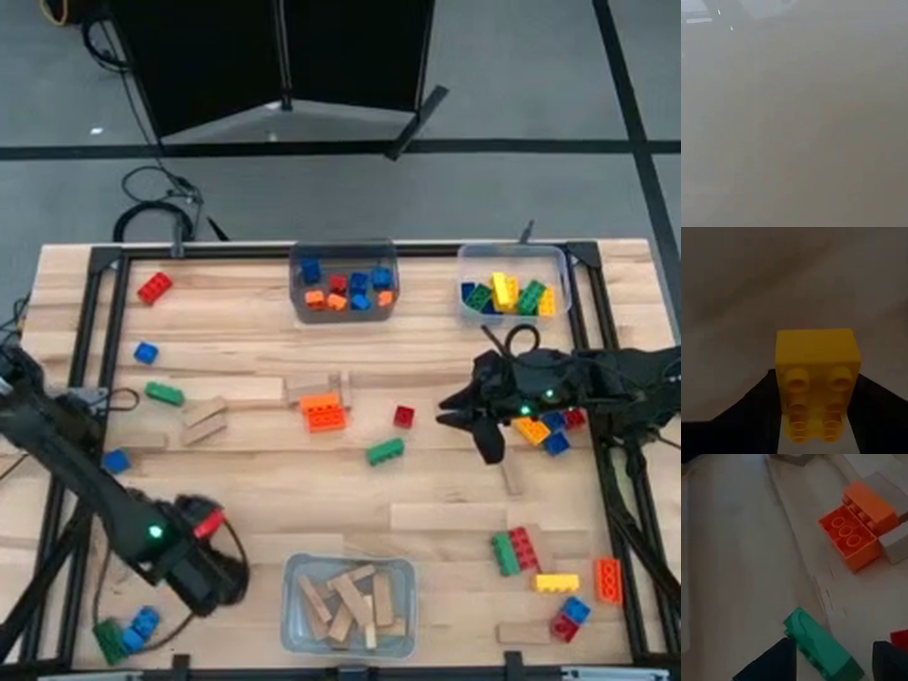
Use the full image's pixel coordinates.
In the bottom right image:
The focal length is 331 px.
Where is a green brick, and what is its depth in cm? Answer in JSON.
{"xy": [824, 650], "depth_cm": 22.7}
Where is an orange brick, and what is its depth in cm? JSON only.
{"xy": [856, 522], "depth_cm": 30.2}
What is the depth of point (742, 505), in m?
0.441
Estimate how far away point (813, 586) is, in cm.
30.9
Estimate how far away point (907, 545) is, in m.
0.275
